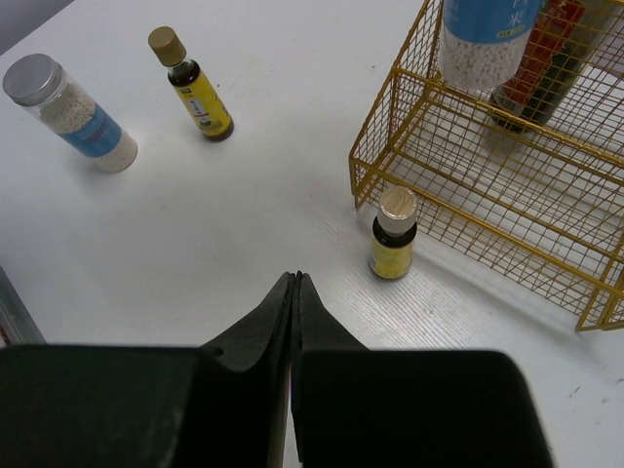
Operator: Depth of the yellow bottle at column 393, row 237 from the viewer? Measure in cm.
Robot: 30.6 cm
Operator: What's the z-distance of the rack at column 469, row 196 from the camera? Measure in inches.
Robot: 16.6 in
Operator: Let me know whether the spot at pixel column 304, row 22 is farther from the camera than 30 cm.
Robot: yep
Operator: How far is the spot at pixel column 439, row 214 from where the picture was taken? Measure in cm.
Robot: 42.3 cm
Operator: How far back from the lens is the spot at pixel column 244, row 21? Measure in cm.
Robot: 57.0 cm
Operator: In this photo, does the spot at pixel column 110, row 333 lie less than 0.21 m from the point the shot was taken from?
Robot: nope
